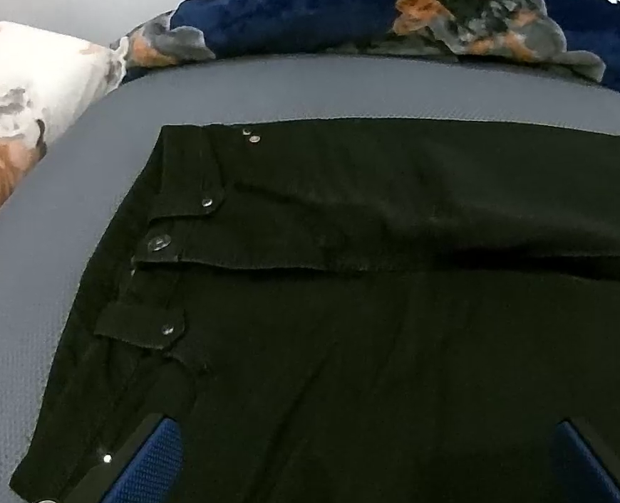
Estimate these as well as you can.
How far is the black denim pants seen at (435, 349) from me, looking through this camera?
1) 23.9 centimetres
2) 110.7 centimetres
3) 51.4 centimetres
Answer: 1
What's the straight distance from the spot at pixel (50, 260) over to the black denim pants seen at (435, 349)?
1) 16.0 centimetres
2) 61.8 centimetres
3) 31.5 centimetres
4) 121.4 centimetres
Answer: 3
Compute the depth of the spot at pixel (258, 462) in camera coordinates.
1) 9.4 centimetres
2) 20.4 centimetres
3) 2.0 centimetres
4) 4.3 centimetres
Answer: 2
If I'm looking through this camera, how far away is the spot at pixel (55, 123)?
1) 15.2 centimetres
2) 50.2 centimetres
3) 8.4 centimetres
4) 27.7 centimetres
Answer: 2
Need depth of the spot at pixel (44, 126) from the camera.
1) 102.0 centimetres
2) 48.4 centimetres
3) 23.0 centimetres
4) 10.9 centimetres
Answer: 2
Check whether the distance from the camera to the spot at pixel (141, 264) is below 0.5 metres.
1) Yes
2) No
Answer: 1
